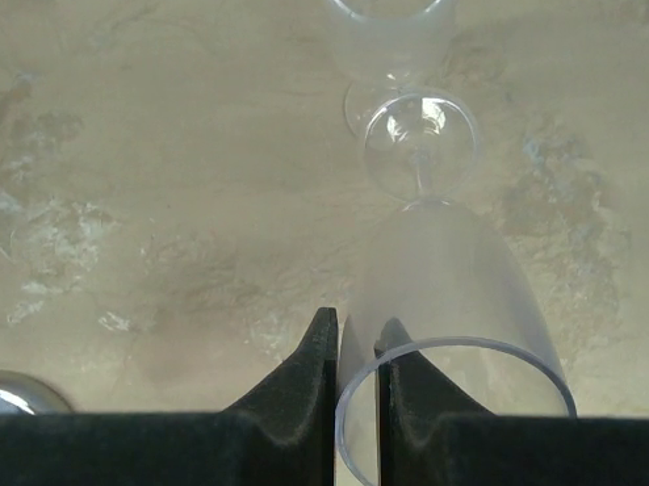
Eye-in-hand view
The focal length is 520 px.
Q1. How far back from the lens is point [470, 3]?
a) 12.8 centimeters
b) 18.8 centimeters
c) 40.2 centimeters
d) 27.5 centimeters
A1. c) 40.2 centimeters

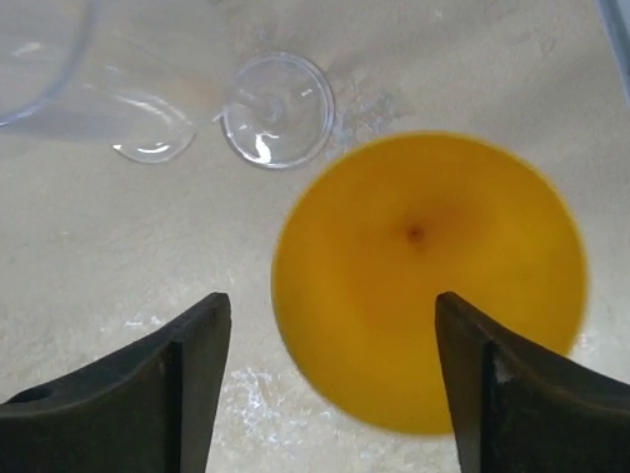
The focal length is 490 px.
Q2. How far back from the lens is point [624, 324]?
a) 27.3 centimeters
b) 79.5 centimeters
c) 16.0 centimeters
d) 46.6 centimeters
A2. a) 27.3 centimeters

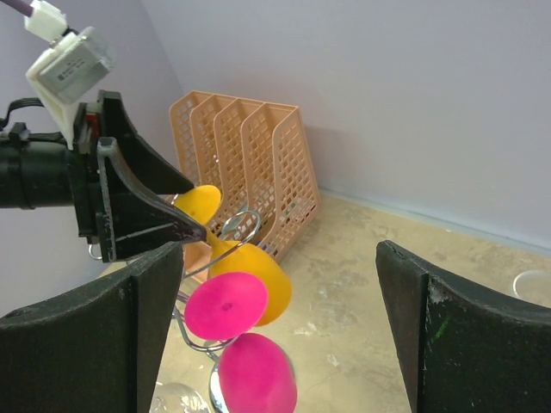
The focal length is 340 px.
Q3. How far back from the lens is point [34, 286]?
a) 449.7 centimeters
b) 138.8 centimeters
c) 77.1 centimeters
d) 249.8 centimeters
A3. c) 77.1 centimeters

